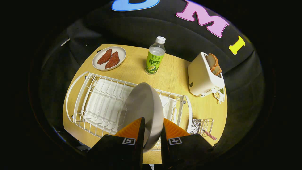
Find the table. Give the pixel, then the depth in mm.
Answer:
[174,78], 384 mm

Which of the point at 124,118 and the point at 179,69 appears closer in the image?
the point at 124,118

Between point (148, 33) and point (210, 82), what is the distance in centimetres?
46.5

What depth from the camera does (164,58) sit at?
1.403ft

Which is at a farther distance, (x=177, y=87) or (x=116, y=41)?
(x=116, y=41)

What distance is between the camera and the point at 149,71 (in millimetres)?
332

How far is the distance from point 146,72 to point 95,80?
0.825ft

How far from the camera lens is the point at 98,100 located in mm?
261

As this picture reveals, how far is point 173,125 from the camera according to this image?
4.19 inches

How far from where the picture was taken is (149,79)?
1.154 feet

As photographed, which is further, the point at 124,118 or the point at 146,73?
the point at 146,73

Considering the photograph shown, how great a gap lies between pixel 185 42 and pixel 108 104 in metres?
0.592

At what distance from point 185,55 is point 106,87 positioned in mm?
570

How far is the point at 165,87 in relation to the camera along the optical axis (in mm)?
352

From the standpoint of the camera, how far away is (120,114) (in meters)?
0.260

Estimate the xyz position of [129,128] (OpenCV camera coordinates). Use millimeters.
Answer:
(-35, 69, 97)

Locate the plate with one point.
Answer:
(141, 106)

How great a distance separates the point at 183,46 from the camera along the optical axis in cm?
42.8

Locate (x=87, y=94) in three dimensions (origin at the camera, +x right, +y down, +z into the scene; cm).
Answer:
(-29.3, 3.6, 25.1)

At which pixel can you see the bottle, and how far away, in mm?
[155,56], 247 mm
